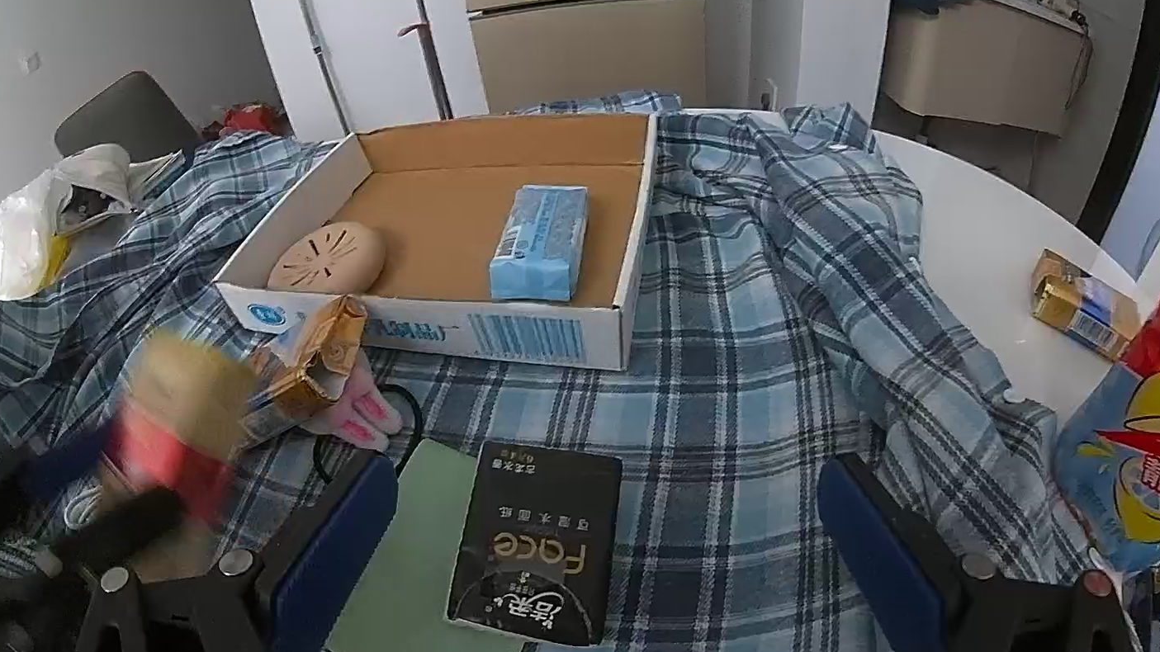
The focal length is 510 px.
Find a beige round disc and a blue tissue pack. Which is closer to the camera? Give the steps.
Beige round disc: at (340, 259), depth ≈ 27.5 cm
Blue tissue pack: at (537, 259), depth ≈ 24.7 cm
Compare the depths: 24.7 < 27.5
Answer: blue tissue pack
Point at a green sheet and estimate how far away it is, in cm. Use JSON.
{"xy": [395, 631], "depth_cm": 14.1}
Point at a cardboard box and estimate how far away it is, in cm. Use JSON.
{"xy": [437, 188], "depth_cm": 35.2}
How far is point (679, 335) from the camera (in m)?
0.237
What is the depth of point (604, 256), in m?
0.281
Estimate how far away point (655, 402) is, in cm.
21.3
